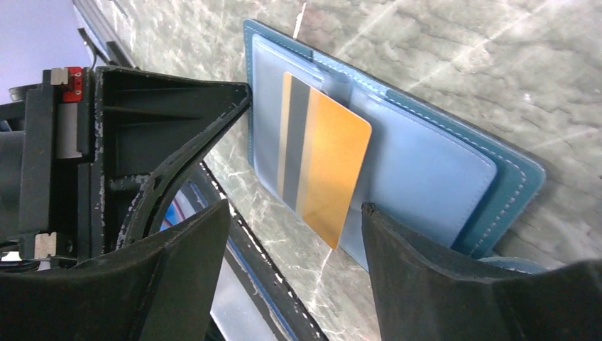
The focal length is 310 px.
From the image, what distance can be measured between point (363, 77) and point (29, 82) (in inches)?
29.10

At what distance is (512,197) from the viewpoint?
0.095m

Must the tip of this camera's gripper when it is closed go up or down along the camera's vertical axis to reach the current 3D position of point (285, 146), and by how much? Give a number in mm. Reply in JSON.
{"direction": "up", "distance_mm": 31}

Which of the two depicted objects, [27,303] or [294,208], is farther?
[294,208]

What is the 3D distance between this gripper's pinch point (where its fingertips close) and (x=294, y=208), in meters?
0.044

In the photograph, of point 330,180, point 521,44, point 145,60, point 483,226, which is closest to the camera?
point 521,44

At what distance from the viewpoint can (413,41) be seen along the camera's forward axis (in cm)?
10.7

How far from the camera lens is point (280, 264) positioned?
0.922 ft

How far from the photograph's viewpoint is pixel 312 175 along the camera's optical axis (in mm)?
164

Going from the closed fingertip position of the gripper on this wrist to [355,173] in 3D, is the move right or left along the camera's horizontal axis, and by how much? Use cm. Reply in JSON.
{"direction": "right", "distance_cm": 2.7}

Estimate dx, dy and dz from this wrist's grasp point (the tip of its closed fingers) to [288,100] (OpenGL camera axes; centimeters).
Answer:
(-0.3, 5.3, -0.6)

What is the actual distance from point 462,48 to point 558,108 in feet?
0.104

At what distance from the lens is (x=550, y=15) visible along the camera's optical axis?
77mm

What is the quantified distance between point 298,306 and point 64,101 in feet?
0.777

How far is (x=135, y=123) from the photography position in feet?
0.543

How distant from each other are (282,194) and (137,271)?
133 millimetres

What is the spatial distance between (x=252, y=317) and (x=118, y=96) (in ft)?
1.154

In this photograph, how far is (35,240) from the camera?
4.54 inches

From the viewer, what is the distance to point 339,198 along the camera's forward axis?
15.4 cm

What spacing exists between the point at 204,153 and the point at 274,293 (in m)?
0.196

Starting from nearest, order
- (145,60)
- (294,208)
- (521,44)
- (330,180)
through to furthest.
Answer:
(521,44) → (330,180) → (294,208) → (145,60)

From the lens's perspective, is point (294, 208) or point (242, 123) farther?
point (242, 123)

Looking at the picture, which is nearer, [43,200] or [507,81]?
[507,81]

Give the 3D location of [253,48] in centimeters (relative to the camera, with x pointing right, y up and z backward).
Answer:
(-2.8, 6.3, -16.1)

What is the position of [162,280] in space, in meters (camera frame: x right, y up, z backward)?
(-0.038, -0.029, -0.080)

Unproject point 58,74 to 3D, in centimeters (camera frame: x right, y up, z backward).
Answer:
(-11.5, 4.4, -14.1)

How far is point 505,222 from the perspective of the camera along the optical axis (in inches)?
3.93
